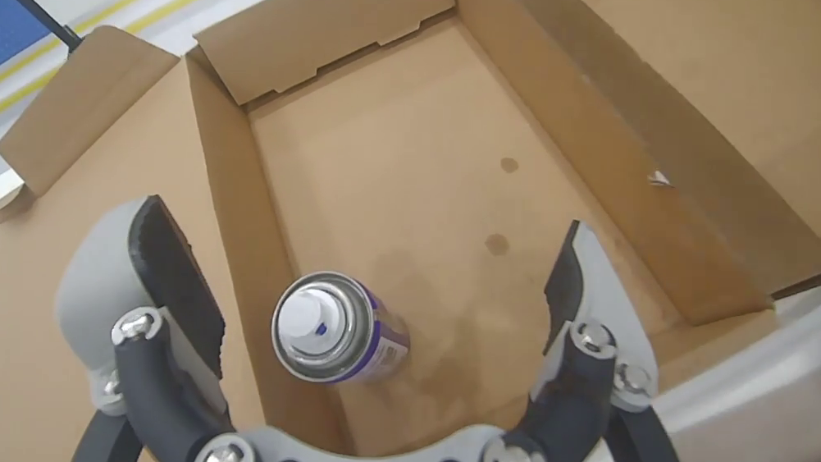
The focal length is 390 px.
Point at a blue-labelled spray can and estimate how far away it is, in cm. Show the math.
Pixel: (337, 339)
Edges: (291, 372), (375, 298)
Apparent size = sqrt((375 - 291)^2 + (372 - 298)^2) = 112 px
Actual size ≈ 4.3 cm
Depth = focal length * actual size / apparent size = 390 * 4.3 / 112 = 15.0 cm
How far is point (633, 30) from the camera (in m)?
0.29
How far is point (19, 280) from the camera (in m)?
0.32
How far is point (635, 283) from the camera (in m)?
0.22
